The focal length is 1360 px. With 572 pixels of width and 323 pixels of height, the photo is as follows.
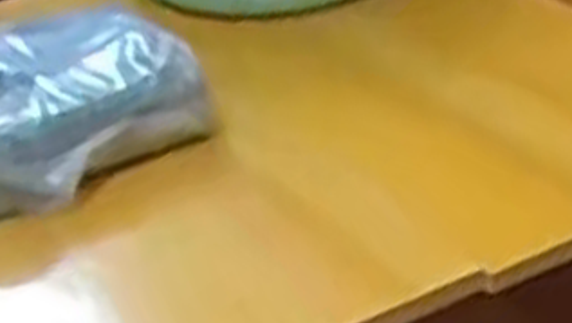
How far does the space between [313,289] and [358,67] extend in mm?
215

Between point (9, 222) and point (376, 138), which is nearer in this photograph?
point (9, 222)

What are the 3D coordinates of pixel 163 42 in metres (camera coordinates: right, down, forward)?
(-0.091, -0.089, 1.012)

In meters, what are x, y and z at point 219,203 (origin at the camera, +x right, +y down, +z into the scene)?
(-0.047, 0.029, 0.966)

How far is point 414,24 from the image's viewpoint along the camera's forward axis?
43.52 inches

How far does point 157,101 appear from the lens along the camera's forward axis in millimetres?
966

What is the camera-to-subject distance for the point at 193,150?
38.65 inches

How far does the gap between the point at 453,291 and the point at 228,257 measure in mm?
204

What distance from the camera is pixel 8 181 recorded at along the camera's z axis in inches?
35.29

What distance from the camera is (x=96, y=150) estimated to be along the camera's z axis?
92.1 centimetres

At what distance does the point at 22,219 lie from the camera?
0.891 meters

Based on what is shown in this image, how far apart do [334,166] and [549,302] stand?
0.658 feet

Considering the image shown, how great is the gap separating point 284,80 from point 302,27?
9.0cm

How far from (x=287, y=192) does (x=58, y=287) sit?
190 millimetres

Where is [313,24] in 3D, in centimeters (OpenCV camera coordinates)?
(2.3, -11.6, 114.8)

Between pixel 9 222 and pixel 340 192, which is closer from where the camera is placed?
pixel 9 222

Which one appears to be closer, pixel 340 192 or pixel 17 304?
pixel 17 304

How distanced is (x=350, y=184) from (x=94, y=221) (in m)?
0.206

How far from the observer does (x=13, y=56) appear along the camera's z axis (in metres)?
0.972

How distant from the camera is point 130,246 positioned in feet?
2.983

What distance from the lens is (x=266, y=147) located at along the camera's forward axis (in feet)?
3.300
